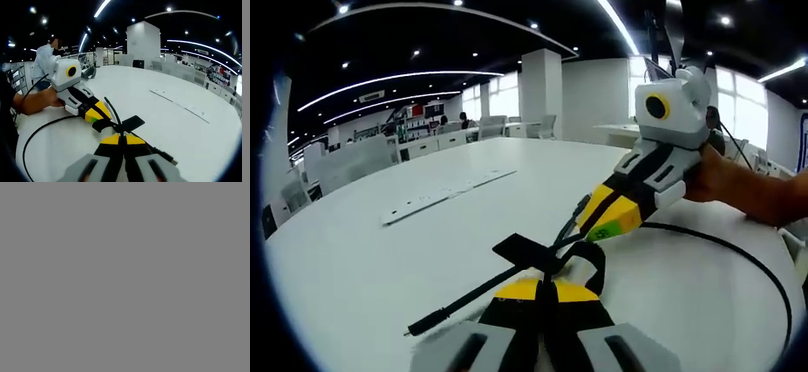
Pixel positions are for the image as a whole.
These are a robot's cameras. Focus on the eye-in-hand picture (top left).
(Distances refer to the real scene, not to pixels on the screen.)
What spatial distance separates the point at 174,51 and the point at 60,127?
7.678m

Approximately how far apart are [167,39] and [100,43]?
492.2cm

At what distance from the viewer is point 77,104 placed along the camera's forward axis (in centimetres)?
15.3

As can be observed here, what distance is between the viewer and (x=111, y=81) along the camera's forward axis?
501 millimetres

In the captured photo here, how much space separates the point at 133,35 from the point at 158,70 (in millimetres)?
1814

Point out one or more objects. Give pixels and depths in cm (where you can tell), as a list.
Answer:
- strap (130, 123): 17.6 cm
- cable (31, 136)
- plug (170, 159)

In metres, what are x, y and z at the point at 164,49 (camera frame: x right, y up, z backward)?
(3.568, 3.975, -5.046)

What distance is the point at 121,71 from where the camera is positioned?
86.2 centimetres

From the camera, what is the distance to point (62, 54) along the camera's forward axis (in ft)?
16.098

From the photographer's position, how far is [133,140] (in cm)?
8.5

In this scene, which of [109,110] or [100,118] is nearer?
[100,118]

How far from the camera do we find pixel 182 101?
0.844 feet

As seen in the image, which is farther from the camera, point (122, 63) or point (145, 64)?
point (145, 64)

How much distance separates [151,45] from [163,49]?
395.1cm

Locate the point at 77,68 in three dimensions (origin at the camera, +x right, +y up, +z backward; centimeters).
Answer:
(-9.4, 6.1, -14.0)

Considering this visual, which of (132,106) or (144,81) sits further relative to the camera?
(144,81)

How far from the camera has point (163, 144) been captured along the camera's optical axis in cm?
11.9

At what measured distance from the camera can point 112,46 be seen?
19.832ft
